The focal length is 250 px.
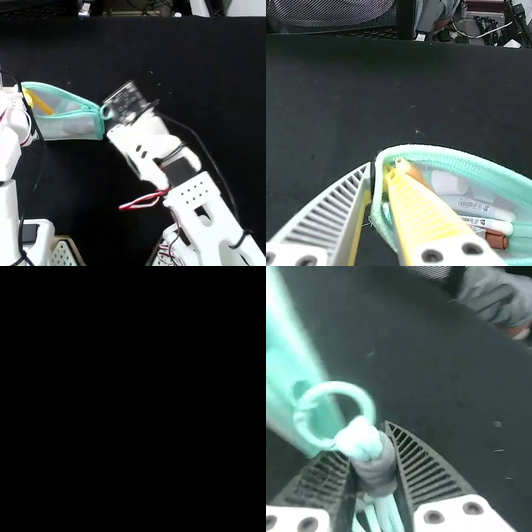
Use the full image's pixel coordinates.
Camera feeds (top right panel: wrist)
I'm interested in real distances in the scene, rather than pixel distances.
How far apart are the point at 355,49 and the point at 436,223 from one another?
0.973 feet

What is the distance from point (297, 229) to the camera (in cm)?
8.3

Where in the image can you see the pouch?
(484, 168)

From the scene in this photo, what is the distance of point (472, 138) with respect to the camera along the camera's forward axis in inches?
12.07

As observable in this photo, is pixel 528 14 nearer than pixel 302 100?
No

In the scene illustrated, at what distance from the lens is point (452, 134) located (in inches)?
12.10

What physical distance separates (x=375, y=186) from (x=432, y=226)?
3.9cm

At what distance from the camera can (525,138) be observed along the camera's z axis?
31.0 centimetres

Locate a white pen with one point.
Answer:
(478, 206)

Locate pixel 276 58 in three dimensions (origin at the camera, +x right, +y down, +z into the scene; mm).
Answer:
(-163, -99, 329)

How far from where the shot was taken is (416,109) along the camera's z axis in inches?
12.43

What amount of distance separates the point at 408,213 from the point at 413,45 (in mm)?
292

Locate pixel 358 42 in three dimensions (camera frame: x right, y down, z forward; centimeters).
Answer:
(-5.5, -12.4, 34.3)

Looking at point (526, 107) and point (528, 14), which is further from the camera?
point (528, 14)

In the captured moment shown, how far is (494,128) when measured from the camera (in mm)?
313

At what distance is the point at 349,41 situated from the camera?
1.125ft

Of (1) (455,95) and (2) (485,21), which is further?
(2) (485,21)

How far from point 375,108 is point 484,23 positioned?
99.1 centimetres

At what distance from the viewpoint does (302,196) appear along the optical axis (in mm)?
272
